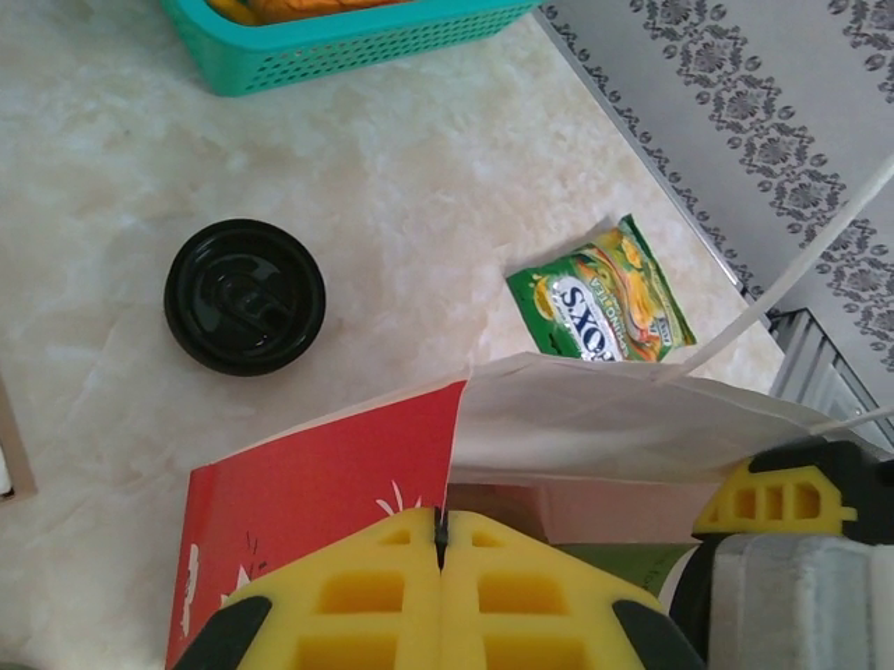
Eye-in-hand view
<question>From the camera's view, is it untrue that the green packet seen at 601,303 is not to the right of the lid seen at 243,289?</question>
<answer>Yes</answer>
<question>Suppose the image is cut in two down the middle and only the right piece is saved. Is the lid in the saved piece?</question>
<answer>No</answer>
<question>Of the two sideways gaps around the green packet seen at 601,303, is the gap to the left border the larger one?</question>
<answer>Yes</answer>
